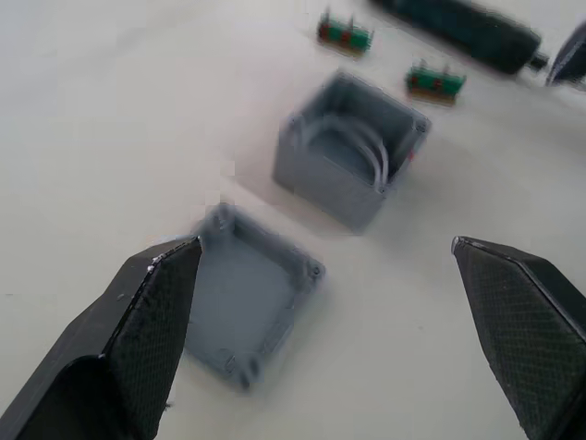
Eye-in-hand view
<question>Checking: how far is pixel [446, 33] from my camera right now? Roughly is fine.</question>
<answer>33 cm.</answer>
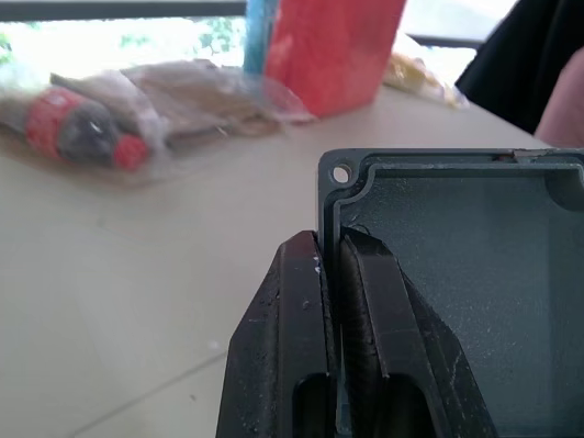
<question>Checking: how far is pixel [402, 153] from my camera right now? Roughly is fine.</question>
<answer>9 cm.</answer>
